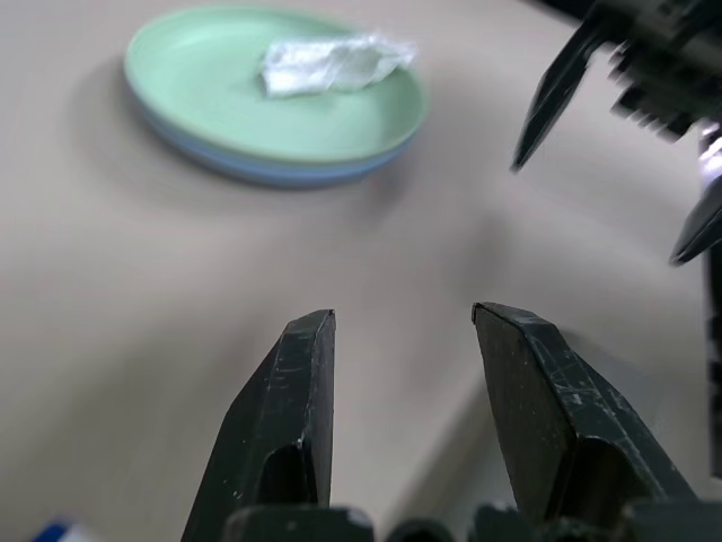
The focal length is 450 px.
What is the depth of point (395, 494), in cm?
19.6
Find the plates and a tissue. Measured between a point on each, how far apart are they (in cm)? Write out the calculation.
Plates: at (271, 131), depth ≈ 29.5 cm
Tissue: at (332, 62), depth ≈ 34.7 cm
Gap in the image plane ≈ 8.0 cm
Depth gap = 34.7 − 29.5 = 5.2 cm
Distance = √(gap in the image plane² + depth gap²) = √(8.0² + 5.2²) = 9.5 cm
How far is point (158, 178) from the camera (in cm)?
25.9
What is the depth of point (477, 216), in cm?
30.3
